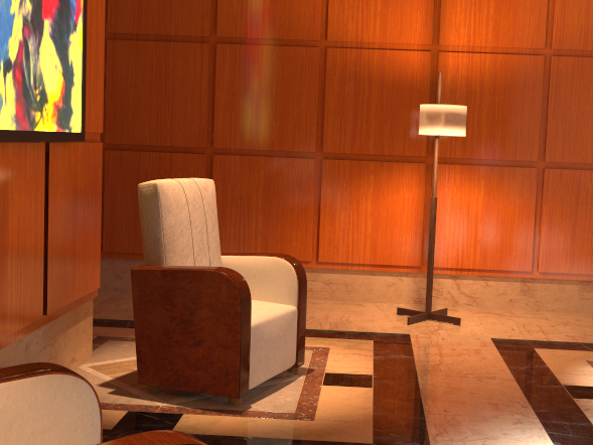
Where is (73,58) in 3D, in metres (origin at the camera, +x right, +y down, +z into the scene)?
(-0.97, -0.71, 3.93)

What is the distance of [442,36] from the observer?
632 cm

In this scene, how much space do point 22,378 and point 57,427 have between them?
0.50ft

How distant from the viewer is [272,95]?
21.2ft

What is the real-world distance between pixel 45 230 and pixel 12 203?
0.48m

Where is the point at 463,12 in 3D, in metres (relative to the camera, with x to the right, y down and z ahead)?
(1.19, -1.49, 6.29)

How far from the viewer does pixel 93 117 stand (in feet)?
14.6

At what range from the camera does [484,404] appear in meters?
4.08

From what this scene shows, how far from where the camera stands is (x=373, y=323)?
5.82 m

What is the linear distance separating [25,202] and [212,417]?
1170 millimetres

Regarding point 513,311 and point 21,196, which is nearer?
point 21,196

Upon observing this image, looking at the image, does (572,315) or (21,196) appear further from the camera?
(572,315)

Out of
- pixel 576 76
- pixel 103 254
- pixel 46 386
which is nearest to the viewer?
pixel 46 386

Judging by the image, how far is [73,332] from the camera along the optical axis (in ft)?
14.5

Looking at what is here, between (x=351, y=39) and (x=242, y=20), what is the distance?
0.80m

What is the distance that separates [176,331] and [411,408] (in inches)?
43.4

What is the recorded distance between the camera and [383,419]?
381 cm

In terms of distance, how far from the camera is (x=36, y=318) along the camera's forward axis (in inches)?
150

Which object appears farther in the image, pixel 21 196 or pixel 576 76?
pixel 576 76

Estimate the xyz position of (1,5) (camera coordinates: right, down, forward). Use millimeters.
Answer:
(-1031, -760, 3167)

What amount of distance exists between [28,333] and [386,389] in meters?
1.66

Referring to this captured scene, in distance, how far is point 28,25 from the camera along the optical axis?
3.42 metres

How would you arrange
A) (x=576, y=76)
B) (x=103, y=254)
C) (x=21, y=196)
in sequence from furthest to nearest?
1. (x=103, y=254)
2. (x=576, y=76)
3. (x=21, y=196)
